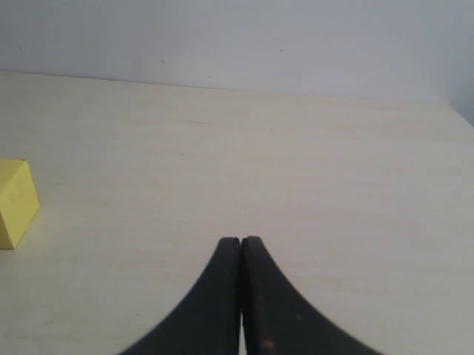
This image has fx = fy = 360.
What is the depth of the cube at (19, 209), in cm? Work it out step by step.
Physical span ≈ 7.3 cm
Edges: (19, 159), (19, 242)
Apparent span = 242 - 159 = 83 px
Depth = focal length * physical span / apparent span = 360 * 7.3 / 83 = 31.7 cm
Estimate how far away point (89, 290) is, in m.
0.288
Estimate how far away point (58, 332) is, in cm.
25.6
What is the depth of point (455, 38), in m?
0.629
